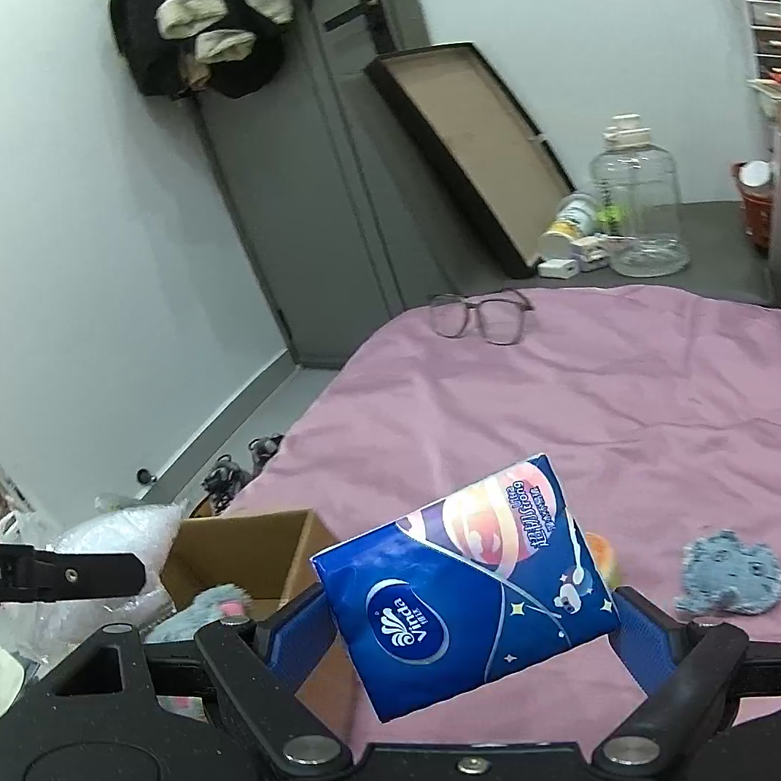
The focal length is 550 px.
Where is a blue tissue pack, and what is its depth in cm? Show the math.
Location: (457, 593)
Edge pixels: (344, 646), (585, 538)
Size in pixels = √((585 - 344)² + (646 - 538)²) = 264 px
Physical size ≈ 6.4 cm
Depth = focal length · physical size / size in pixels = 550 · 6.4 / 264 = 13.3 cm
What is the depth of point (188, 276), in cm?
133.9
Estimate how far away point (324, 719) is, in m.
0.279
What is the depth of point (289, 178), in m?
1.256
